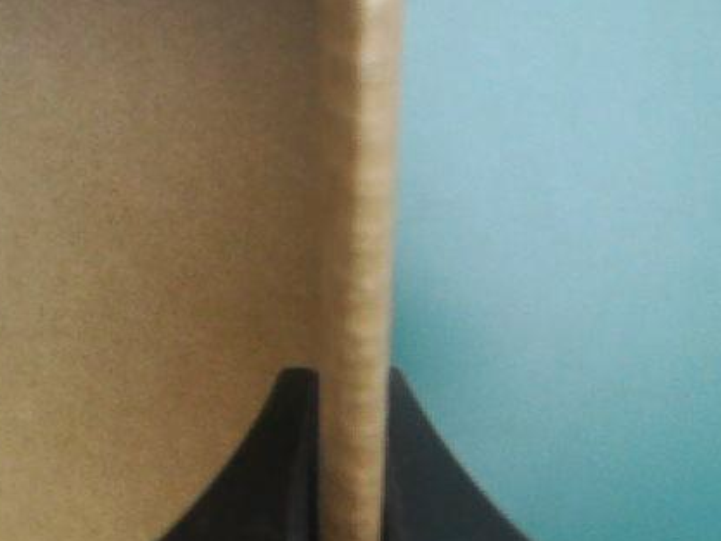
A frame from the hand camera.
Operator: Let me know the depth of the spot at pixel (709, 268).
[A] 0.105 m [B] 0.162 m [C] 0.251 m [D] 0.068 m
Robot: [C]
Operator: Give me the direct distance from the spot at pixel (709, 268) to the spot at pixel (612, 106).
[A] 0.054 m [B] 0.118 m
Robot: [A]
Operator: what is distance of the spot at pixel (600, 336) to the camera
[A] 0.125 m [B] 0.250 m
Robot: [B]
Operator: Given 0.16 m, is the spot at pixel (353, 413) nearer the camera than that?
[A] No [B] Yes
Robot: [B]
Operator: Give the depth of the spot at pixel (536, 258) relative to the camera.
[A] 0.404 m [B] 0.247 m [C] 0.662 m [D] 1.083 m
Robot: [B]
